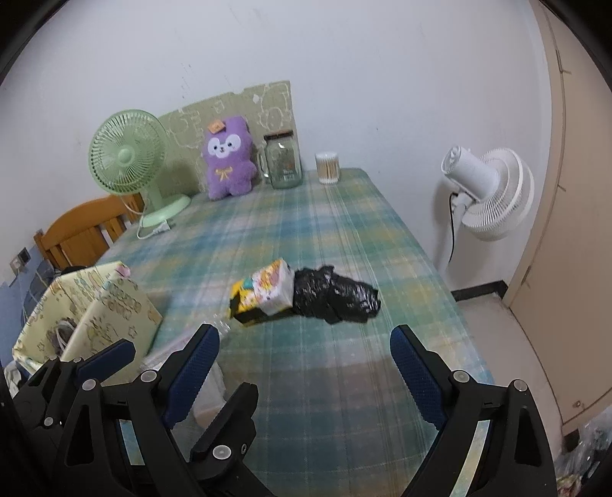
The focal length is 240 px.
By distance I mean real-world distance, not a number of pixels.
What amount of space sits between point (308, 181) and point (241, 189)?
0.564ft

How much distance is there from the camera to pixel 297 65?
1.497ft

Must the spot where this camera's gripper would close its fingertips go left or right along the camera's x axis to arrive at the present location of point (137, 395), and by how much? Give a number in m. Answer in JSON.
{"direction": "left", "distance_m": 0.058}

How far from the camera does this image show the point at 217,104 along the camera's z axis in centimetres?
51.0

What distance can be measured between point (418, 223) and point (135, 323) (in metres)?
0.83

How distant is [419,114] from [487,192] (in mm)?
296

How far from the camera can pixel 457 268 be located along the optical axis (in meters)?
0.91

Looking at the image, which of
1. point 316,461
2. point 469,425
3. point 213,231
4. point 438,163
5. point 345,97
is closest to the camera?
point 469,425

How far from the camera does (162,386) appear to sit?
6.4 centimetres

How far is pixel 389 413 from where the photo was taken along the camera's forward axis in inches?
5.97

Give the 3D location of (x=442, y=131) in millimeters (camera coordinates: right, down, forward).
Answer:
(426, -407, 549)

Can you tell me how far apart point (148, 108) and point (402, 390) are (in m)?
0.86

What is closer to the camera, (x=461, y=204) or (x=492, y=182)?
(x=492, y=182)

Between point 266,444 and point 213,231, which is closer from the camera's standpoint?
point 266,444

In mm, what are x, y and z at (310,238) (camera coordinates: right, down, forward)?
(10, -39, 365)

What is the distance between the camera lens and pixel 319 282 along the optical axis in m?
0.23

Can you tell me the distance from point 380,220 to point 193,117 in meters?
0.58

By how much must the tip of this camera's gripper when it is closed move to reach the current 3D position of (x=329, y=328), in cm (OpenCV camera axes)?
(2.5, 2.8, 10.0)

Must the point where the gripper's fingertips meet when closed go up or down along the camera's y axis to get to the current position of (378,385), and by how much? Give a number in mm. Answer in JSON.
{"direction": "down", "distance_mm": 67}

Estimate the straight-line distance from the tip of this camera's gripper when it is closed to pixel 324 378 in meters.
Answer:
0.09

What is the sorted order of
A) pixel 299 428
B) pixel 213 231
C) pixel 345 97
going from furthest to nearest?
pixel 345 97 > pixel 213 231 > pixel 299 428

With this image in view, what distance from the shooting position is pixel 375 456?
12.5 centimetres

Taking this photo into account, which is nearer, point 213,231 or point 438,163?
point 213,231

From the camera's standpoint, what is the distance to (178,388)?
67 millimetres

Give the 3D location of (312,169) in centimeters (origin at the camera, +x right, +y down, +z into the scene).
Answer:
(2.4, -27.2, 64.5)

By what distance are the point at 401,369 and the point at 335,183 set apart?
51.2 centimetres

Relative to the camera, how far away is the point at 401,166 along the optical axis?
2.074ft
